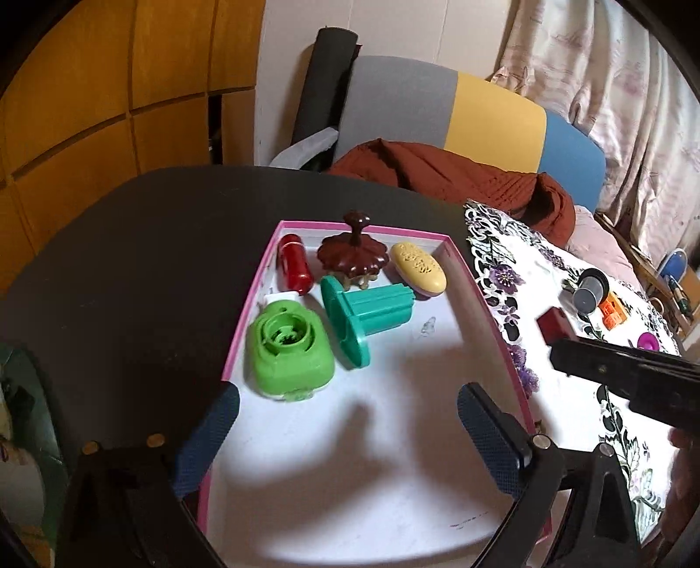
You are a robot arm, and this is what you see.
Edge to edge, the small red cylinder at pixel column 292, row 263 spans 24 millimetres.
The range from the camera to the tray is 137 millimetres.
